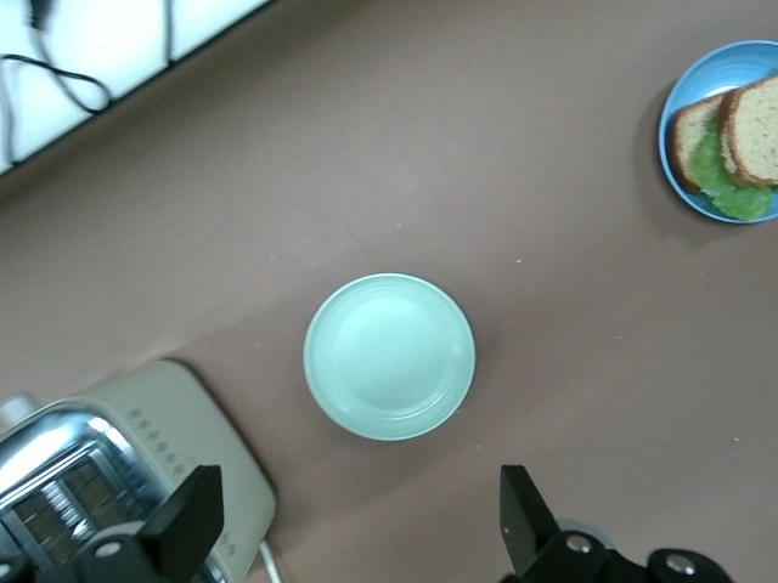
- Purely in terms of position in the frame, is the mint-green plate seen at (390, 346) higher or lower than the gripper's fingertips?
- Higher.
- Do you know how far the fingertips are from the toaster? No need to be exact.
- 0.35 metres.
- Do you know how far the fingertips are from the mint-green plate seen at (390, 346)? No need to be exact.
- 0.40 metres.
